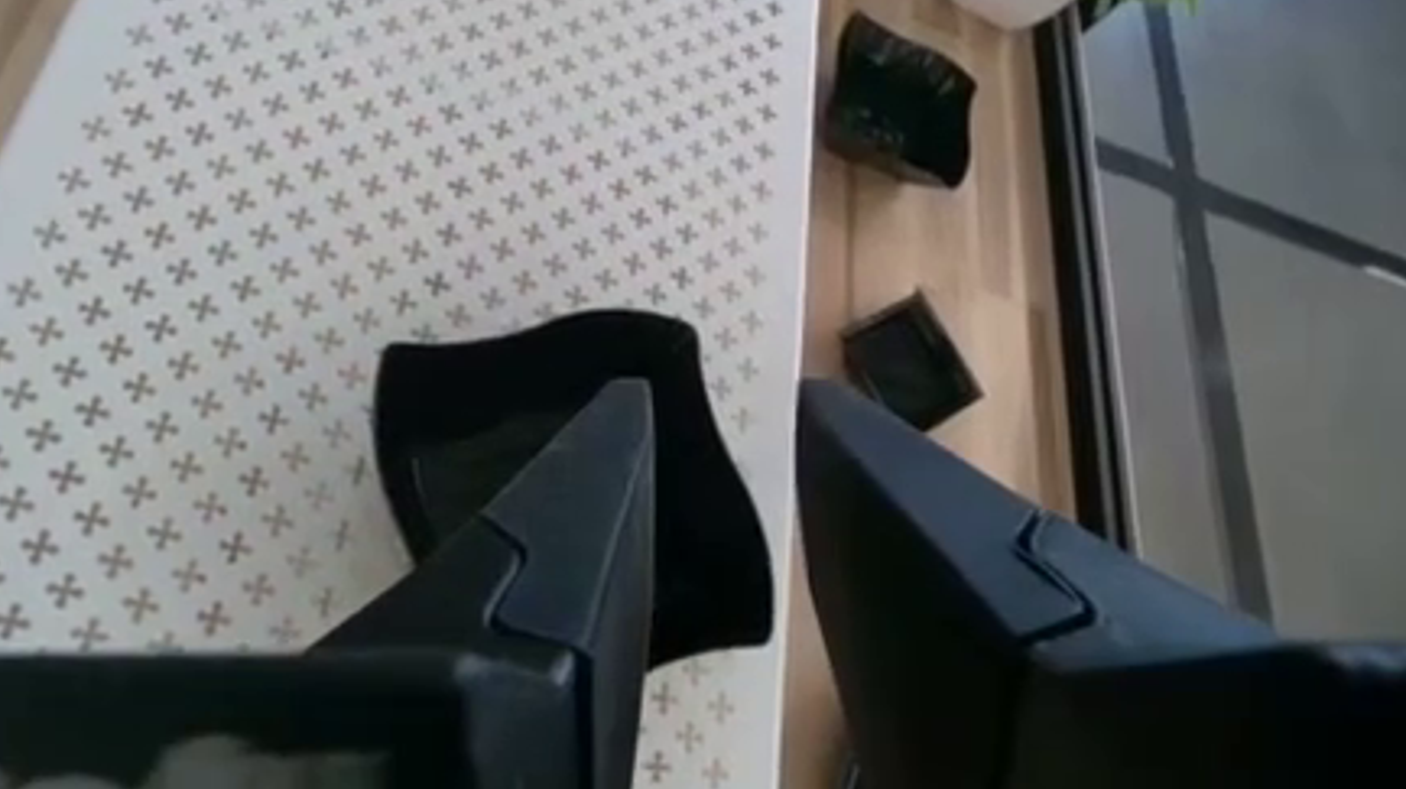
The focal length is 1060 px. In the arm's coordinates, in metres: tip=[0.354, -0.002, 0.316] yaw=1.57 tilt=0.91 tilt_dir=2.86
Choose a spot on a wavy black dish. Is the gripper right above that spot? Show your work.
Wavy black dish: pixel (475, 397)
Going straight down, the gripper lands at: (448, 662)
Error right in the picture ≈ -0.004 m
Error up in the picture ≈ 0.057 m
Picture right, in the arm's axes = (cos(yaw), sin(yaw)) = (cos(1.57), sin(1.57)) = (0.001, 1.000)
Picture up, in the arm's axes = (-sin(yaw), cos(yaw)) = (-1.000, 0.001)
Move = error right * picture right + error up * picture up = -0.004 * (0.001, 1.000) + 0.057 * (-1.000, 0.001) = (-0.057, -0.004) m
New position = tip + move = (0.354, -0.002) + (-0.057, -0.004) = (0.297, -0.006) m
Length of the move = sqrt((-0.057)^2 + (-0.004)^2) = 0.057 m
Lined up (within 0.02 m)? 0.057 >= 0.02, so no
